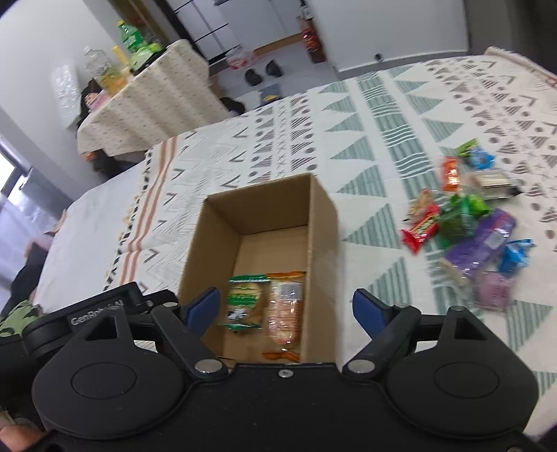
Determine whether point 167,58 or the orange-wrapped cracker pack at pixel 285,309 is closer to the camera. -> the orange-wrapped cracker pack at pixel 285,309
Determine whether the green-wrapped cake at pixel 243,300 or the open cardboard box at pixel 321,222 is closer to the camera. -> the open cardboard box
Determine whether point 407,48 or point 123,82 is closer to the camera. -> point 123,82
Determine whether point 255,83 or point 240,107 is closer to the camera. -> point 240,107
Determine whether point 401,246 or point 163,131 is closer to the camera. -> point 401,246
